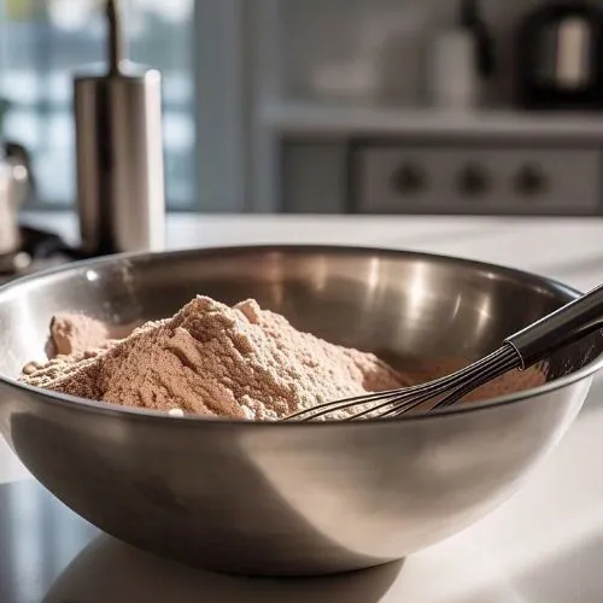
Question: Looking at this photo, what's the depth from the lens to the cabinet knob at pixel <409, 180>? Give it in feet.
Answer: 7.3

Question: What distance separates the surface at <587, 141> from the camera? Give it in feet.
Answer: 7.2

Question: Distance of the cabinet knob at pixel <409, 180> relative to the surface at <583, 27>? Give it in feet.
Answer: 1.0

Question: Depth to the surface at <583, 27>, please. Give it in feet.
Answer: 7.4

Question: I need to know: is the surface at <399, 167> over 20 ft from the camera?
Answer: No

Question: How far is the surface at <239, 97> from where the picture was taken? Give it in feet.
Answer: 8.0

